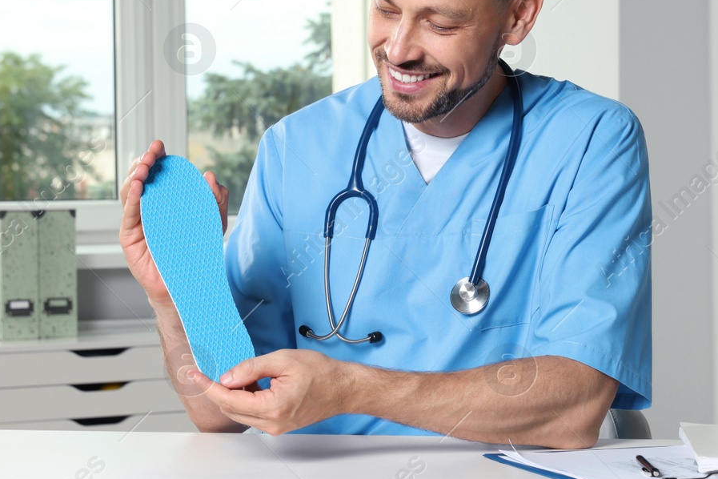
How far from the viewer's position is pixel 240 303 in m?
1.52

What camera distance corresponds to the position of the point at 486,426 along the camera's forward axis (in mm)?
1196

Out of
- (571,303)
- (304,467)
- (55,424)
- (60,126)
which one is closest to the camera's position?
(304,467)

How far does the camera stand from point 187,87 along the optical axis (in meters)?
3.37

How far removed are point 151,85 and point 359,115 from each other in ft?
6.20

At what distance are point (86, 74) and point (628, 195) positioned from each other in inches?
87.3

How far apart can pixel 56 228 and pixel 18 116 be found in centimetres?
64

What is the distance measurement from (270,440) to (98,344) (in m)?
1.57

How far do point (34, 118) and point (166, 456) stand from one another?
2273mm

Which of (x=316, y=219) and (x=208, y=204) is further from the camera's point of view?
(x=316, y=219)

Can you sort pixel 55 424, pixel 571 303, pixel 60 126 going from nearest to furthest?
pixel 571 303, pixel 55 424, pixel 60 126

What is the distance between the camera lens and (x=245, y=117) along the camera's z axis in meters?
3.43

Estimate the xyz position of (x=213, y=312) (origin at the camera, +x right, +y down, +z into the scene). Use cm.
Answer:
(-16, 8, 121)

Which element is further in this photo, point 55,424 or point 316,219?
point 55,424

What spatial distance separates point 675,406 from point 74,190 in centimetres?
179

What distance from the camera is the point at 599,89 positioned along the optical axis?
9.39ft

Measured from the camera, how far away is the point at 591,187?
1.38 metres

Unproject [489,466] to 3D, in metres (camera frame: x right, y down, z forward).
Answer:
(0.13, 0.22, 1.09)

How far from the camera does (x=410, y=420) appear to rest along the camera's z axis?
1217 mm

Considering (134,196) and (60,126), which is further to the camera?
(60,126)

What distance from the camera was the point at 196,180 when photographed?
1.26 meters

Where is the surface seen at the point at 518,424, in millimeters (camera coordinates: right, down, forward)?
(169, 196, 1196)

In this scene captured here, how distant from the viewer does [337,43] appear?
138 inches
